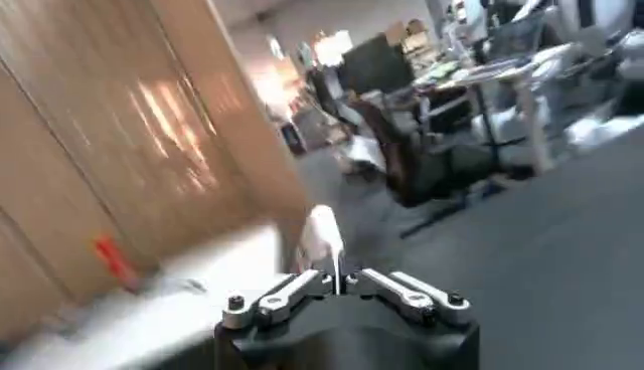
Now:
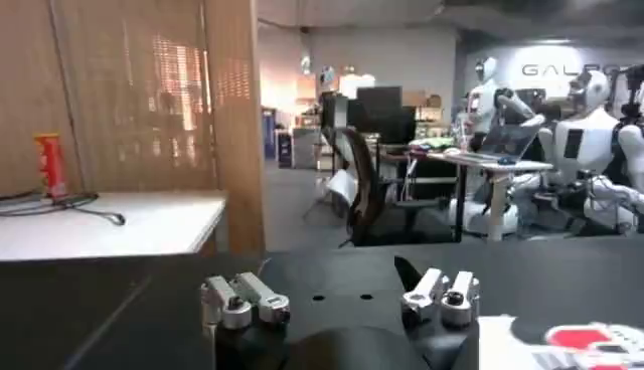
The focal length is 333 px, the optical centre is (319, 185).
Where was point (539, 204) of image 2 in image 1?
[566, 84]
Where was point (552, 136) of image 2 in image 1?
[560, 11]
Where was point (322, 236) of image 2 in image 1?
[365, 207]
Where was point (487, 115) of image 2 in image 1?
[479, 19]
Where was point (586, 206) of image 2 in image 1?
[622, 69]
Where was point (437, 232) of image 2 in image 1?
[477, 161]
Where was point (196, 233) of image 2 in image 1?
[268, 267]
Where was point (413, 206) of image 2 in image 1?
[446, 149]
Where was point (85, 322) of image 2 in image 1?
out of view
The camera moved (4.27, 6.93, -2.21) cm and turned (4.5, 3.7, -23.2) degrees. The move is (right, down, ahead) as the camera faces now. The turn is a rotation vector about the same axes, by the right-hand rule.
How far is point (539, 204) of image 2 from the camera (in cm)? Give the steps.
Same point in image 1: (566, 84)
Lens distortion: small
Corrected for the turn = (566, 84) rotated by (-4.5, -3.7, 23.2) degrees = (546, 210)
Shift in x = 546 - 539 = 7 px, too small to triangulate
Estimated depth ≈ 320.9 cm
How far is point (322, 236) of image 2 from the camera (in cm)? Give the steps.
Same point in image 1: (365, 207)
Lens distortion: small
Corrected for the turn = (365, 207) rotated by (-4.5, -3.7, 23.2) degrees = (327, 245)
Shift in y = 245 - 236 = 9 px, too small to triangulate
Estimated depth ≈ 312.0 cm
